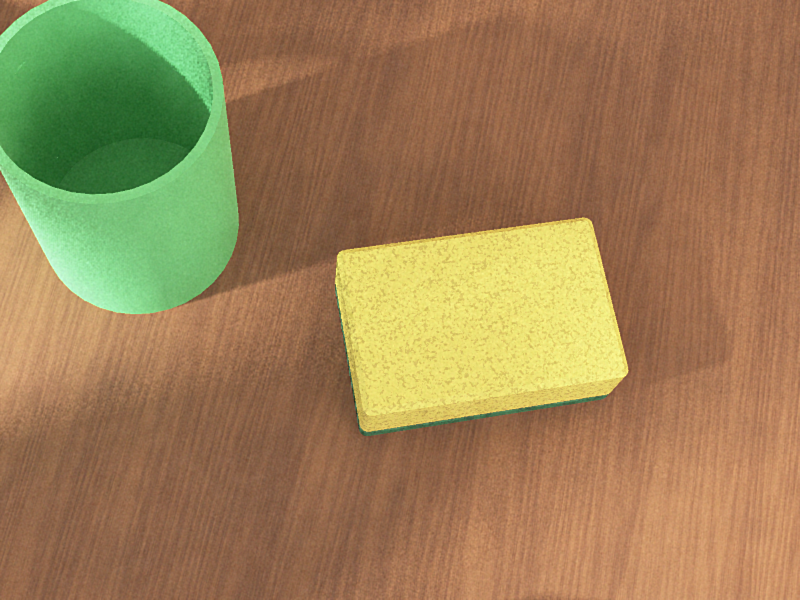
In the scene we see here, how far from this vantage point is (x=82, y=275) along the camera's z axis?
0.406m

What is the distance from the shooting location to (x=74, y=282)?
420 mm

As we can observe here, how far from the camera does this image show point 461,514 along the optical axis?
42.0cm

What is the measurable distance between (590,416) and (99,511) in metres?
0.176

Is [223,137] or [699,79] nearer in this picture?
[223,137]

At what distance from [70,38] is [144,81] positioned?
0.120 ft

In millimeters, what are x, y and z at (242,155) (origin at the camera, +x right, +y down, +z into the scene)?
(-60, -55, 460)

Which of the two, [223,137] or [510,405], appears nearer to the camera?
[223,137]

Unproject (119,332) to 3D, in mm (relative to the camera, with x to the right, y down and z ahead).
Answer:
(-101, 12, 433)

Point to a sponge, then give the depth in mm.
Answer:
(477,325), 410 mm

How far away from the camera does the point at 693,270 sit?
1.504ft

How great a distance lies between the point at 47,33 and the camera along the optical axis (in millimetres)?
374

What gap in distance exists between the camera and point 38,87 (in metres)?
0.392

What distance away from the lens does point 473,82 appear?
479mm

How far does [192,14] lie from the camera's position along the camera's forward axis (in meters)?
0.479

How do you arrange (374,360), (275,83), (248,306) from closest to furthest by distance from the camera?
1. (374,360)
2. (248,306)
3. (275,83)

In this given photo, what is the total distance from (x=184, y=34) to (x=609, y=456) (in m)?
0.206
